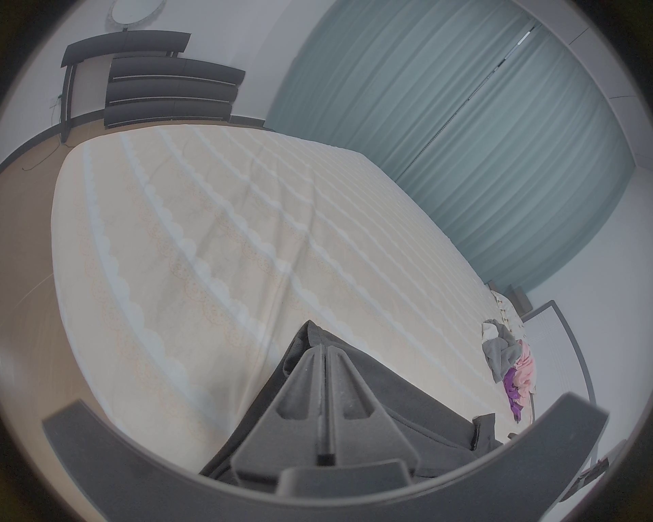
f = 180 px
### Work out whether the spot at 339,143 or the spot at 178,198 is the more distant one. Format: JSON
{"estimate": "spot at 339,143"}

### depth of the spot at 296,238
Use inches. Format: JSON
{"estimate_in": 10.0}

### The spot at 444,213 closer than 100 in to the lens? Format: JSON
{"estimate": true}

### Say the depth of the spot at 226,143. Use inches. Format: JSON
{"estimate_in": 12.5}

